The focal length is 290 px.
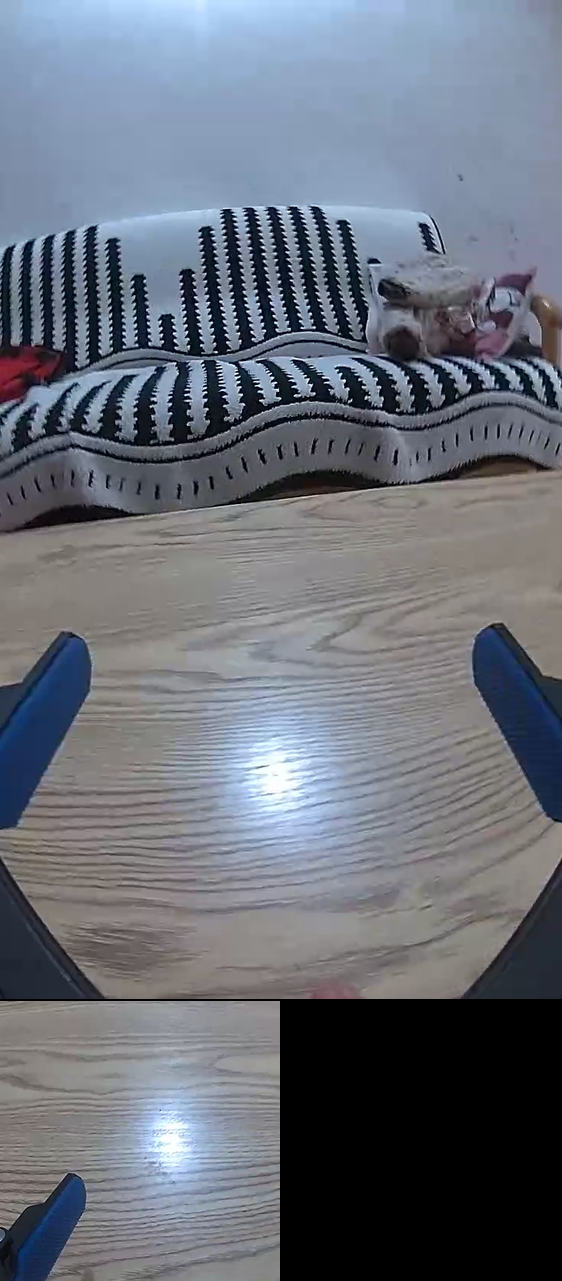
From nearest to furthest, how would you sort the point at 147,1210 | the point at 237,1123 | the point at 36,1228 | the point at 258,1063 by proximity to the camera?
the point at 36,1228, the point at 147,1210, the point at 237,1123, the point at 258,1063

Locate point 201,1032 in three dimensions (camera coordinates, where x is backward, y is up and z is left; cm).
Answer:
(-26.5, 10.8, -6.0)

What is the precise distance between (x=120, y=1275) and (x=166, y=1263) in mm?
28

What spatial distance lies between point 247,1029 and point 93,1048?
0.16 meters

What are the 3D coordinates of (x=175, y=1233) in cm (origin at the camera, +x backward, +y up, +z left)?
(-16.7, -5.6, -1.9)

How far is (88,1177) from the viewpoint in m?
0.19

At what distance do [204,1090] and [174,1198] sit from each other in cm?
9.6

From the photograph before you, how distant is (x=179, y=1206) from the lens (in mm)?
175

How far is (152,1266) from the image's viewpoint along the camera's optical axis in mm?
156

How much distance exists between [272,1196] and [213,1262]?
0.198 ft

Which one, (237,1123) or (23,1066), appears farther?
(23,1066)

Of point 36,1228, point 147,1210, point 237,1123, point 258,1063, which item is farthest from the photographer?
point 258,1063

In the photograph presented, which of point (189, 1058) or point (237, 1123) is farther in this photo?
point (189, 1058)

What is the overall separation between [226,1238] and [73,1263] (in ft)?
0.30

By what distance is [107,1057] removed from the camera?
9.65 inches

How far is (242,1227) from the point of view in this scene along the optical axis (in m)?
0.17

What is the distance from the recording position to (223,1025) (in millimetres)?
272

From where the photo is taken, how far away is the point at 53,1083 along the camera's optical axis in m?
0.23

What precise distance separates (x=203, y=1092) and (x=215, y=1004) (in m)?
0.14

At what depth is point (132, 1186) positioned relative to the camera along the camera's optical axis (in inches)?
7.23

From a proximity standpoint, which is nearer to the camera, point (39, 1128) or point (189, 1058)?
point (39, 1128)

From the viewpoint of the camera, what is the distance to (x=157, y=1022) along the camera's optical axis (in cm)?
27.3

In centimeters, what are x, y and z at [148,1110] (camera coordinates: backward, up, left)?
(-21.5, 2.3, -0.6)
